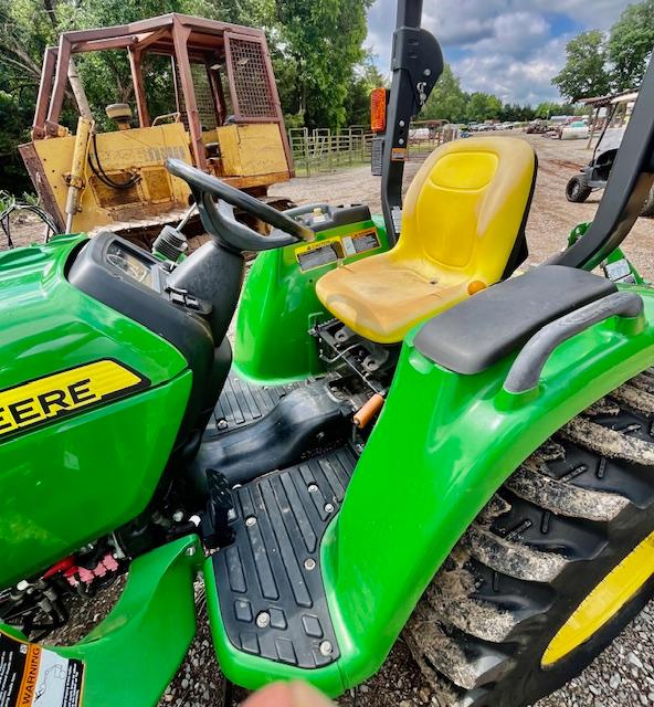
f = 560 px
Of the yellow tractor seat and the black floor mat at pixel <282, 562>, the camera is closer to the black floor mat.
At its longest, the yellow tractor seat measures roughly 587 mm.
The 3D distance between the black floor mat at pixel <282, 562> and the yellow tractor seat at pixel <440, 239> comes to 841 mm.
